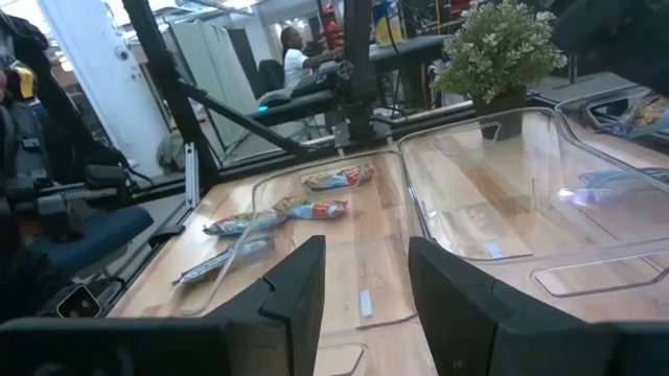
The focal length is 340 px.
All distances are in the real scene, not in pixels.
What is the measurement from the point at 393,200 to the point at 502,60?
0.282 m

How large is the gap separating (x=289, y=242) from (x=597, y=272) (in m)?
0.332

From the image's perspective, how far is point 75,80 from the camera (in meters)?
3.612

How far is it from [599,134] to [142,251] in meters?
0.770

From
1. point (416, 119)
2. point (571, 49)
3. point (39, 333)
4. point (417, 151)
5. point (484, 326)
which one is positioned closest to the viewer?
point (39, 333)

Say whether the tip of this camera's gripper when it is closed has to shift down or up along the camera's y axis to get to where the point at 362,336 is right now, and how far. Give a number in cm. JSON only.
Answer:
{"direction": "down", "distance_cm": 10.8}

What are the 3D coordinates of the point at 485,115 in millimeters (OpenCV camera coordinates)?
(263, -129, 588)

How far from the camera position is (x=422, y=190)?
0.493 m

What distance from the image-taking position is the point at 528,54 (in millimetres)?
525

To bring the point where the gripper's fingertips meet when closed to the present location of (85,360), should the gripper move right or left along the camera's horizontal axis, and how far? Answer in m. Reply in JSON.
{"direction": "left", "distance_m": 0.038}

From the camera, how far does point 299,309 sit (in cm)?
6.6

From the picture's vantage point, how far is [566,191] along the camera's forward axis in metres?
0.406

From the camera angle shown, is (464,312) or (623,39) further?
(623,39)

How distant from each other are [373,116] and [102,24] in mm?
4439

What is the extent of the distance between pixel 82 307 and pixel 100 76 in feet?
14.237

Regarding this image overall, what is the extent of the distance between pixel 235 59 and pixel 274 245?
14.237 feet

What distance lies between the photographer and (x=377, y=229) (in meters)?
0.432

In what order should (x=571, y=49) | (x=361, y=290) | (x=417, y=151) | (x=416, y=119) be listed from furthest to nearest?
(x=416, y=119)
(x=417, y=151)
(x=361, y=290)
(x=571, y=49)

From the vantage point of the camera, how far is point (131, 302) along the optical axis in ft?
1.394

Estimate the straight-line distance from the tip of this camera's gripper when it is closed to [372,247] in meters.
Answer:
0.300

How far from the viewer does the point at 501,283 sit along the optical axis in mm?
71

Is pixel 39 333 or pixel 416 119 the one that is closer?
pixel 39 333

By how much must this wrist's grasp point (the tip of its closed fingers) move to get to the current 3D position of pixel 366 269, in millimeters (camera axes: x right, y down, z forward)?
(23, 69, 257)

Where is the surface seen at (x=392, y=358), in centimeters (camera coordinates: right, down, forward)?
(4.5, 13.2, 26.3)

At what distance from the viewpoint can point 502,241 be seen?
14.04 inches

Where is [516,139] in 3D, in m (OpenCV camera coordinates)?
(0.310, -0.085, 0.573)

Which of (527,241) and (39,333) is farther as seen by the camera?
(527,241)
